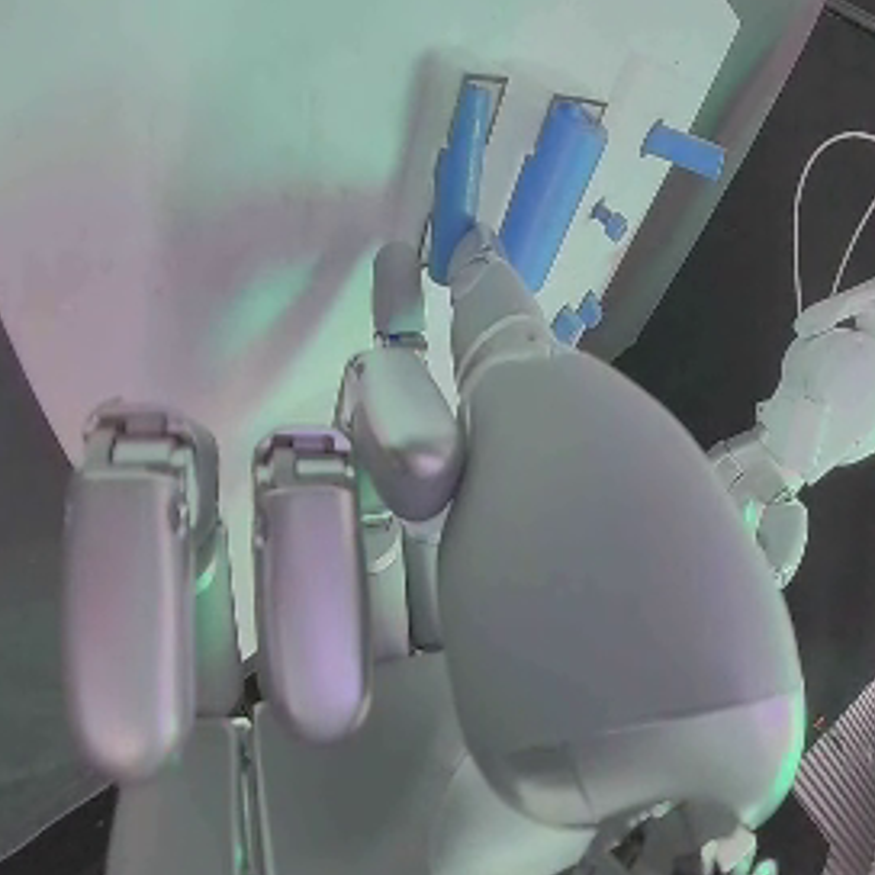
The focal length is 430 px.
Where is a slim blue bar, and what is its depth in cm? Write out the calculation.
Location: (554, 181)
Edge pixels: (519, 182), (578, 207)
Size in the image = √((578 − 519)² + (207 − 182)²) = 64 px
Actual size ≈ 2.2 cm
Distance = focal length × actual size ÷ size in the image = 430 × 2.2 ÷ 64 = 14.8 cm
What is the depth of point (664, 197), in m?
0.34
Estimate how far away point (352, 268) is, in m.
0.14
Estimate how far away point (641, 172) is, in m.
0.26
